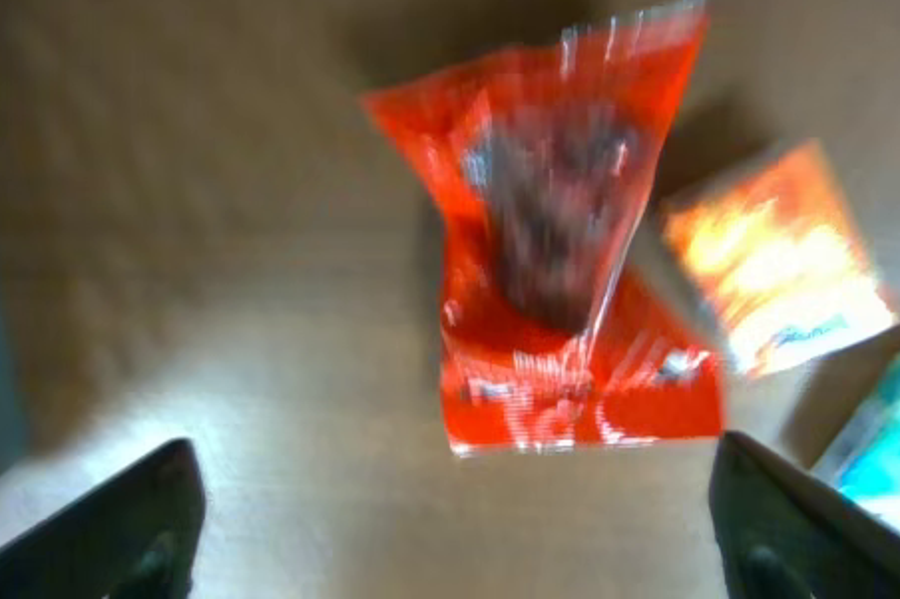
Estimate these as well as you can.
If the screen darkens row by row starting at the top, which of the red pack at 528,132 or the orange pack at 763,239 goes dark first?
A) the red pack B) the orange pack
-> A
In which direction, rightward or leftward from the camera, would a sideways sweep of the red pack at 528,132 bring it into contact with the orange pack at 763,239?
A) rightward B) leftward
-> A
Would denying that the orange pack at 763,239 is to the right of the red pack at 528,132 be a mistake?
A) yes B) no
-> A
